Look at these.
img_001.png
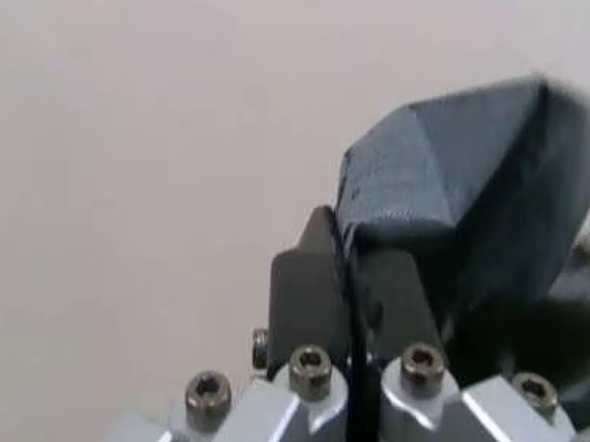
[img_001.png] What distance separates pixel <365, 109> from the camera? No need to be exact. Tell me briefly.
In camera coordinates, pixel <365, 109> has a depth of 43 centimetres.
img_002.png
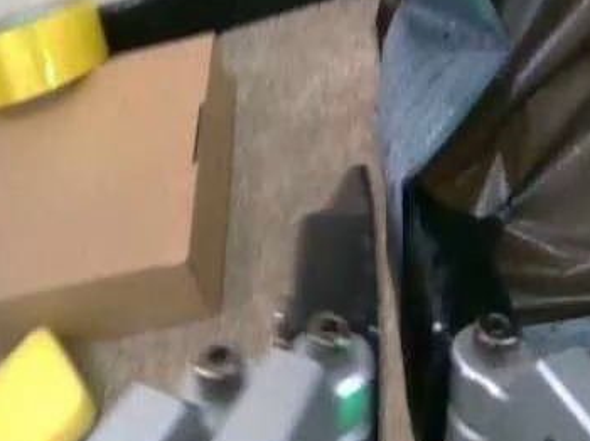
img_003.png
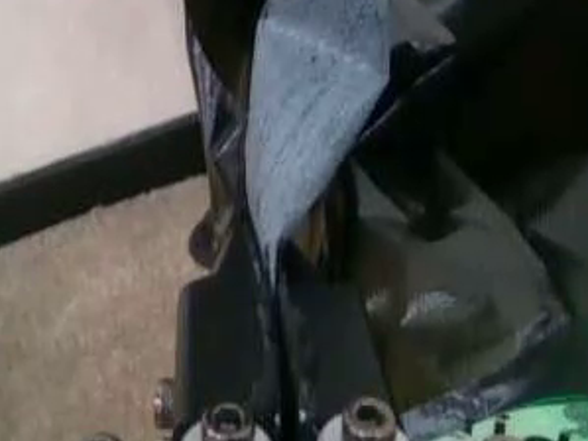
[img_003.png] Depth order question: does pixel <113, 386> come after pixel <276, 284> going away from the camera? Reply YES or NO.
YES
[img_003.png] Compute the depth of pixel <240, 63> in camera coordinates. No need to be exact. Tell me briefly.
Measured from the camera, pixel <240, 63> is 14 centimetres away.
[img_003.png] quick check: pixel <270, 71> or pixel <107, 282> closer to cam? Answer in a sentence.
In the comparison between pixel <270, 71> and pixel <107, 282>, the closer to the camera is pixel <270, 71>.
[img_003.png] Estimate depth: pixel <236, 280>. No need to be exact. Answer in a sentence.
The distance between the camera and pixel <236, 280> comes out to 12 centimetres.
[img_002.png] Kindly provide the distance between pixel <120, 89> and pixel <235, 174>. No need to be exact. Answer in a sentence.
Measured point to point, pixel <120, 89> and pixel <235, 174> are 11 centimetres apart.
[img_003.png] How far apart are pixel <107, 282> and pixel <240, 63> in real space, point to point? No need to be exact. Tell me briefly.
Pixel <107, 282> and pixel <240, 63> are 45 centimetres apart.
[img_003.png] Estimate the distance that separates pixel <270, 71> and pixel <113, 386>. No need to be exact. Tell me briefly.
Pixel <270, 71> and pixel <113, 386> sit about 41 centimetres from each other.
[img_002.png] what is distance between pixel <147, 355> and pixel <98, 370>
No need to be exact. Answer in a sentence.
In the real scene, pixel <147, 355> and pixel <98, 370> are separated by 4 centimetres, point to point.
